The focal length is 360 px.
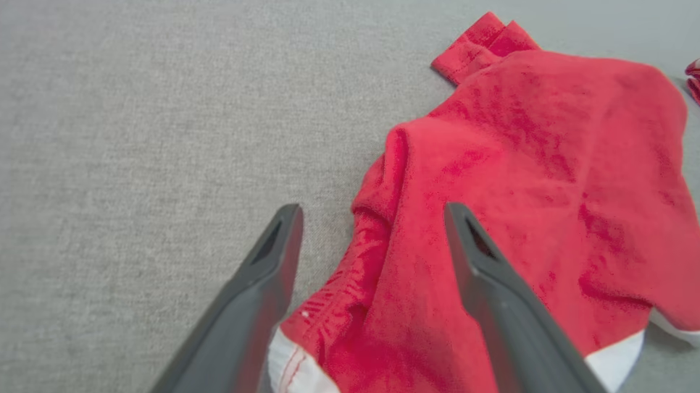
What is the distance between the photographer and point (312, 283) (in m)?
0.162

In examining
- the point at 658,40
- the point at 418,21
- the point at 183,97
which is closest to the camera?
the point at 183,97

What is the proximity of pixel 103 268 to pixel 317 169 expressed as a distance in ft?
0.334

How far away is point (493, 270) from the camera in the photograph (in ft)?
0.250

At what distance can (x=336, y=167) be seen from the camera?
19.5cm

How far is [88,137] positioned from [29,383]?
4.19 inches

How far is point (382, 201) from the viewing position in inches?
5.87

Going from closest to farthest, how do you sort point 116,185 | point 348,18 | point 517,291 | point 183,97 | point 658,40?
point 517,291, point 116,185, point 183,97, point 348,18, point 658,40

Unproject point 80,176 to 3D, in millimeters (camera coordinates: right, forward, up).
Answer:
(-120, 165, 9)

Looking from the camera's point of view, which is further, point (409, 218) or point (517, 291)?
point (409, 218)

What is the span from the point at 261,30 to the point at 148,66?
8.0 cm

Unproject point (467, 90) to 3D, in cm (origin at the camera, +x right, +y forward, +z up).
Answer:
(6.5, 19.1, 5.9)

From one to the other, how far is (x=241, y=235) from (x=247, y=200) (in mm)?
18

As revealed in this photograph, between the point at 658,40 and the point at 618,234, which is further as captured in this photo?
the point at 658,40

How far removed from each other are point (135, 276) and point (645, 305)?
0.225 metres

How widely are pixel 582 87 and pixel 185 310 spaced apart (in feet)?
0.687

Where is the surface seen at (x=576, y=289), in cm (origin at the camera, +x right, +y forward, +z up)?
(10.4, 15.5, -4.3)

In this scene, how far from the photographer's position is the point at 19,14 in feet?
0.709

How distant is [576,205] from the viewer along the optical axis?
154 millimetres

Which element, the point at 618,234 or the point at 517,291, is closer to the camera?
the point at 517,291

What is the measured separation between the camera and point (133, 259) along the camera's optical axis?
0.500ft

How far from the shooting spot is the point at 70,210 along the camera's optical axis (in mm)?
157

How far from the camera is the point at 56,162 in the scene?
0.547 ft
